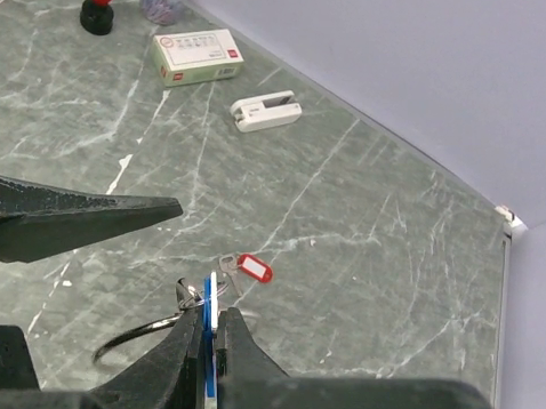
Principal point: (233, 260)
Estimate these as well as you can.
[request] In the camera's frame, with x right, y down, z forward, what is the (x, y, z) position of the small white clip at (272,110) in meters?
[reply] (0.053, -0.206, 0.614)
[request] Output the position of the small red key relative to the camera: x, y, z in meters, axes x right, y down, z forward.
[reply] (0.025, 0.007, 0.552)
